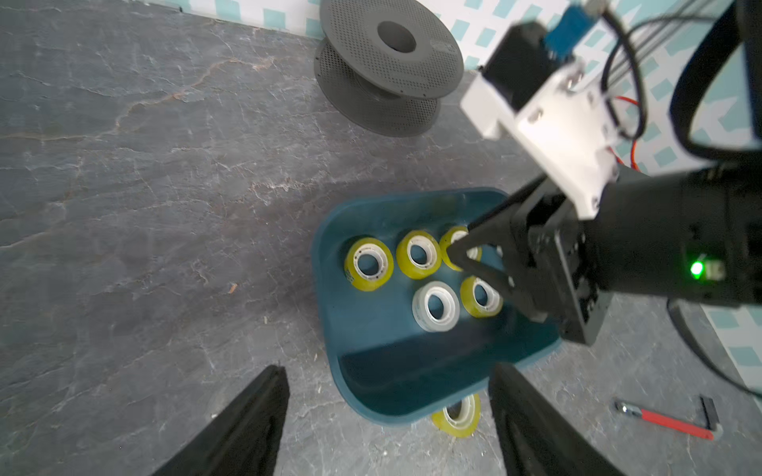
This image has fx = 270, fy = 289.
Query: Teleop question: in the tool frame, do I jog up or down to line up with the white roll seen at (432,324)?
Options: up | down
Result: down
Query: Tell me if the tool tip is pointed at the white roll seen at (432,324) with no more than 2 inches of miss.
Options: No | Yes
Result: No
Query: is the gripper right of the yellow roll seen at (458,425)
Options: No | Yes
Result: No
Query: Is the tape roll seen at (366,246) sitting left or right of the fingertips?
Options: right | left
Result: left
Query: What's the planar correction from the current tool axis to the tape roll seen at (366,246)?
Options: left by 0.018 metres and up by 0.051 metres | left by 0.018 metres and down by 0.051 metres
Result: left by 0.018 metres and down by 0.051 metres
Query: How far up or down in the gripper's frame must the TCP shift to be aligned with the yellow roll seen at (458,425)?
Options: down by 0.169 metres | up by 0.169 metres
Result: down by 0.169 metres
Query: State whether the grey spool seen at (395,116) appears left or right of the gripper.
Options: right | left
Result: right
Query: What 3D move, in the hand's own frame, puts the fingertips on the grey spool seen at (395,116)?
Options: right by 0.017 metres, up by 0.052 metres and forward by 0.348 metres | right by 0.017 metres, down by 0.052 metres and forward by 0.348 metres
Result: right by 0.017 metres, up by 0.052 metres and forward by 0.348 metres
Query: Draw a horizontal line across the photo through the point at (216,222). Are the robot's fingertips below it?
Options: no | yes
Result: yes
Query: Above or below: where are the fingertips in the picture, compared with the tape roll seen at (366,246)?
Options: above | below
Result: below
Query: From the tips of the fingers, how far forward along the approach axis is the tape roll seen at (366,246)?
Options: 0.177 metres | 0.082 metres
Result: 0.177 metres
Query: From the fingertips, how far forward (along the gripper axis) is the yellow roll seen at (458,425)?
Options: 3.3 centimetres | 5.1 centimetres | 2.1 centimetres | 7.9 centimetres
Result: 7.9 centimetres
